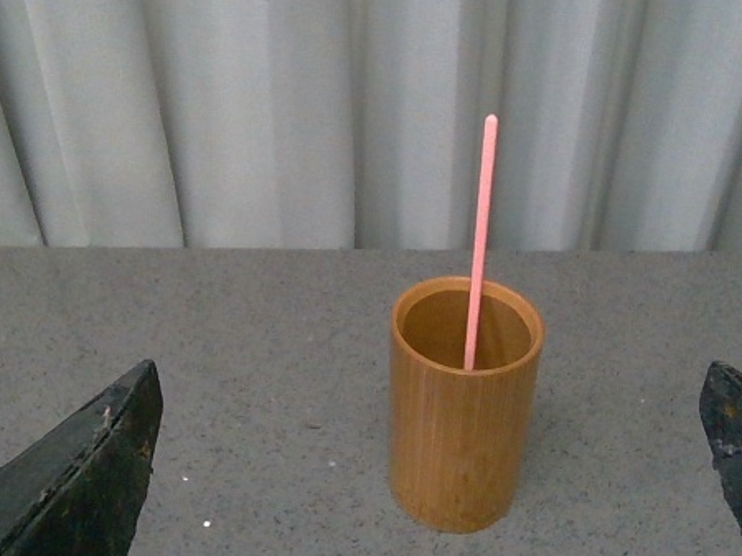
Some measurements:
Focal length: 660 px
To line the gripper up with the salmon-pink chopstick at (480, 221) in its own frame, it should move 0.058 m right and 0.117 m down.
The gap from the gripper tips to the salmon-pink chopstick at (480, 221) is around 0.288 m.
